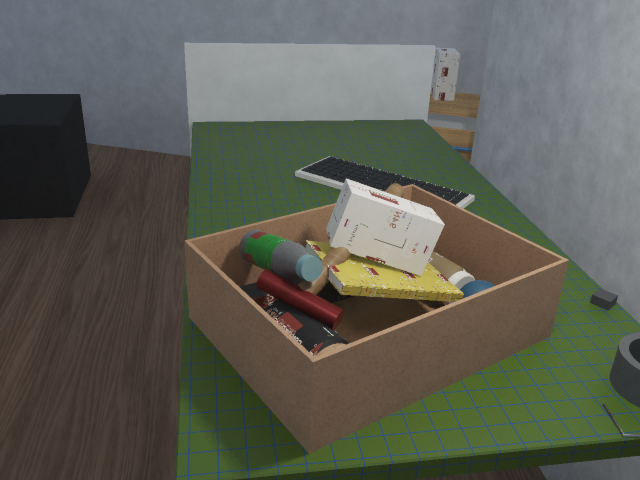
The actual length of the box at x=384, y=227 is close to 141 millimeters.
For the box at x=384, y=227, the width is 93 millimeters.
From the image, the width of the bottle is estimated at 42 millimeters.
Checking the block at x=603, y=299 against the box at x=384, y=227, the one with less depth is the box.
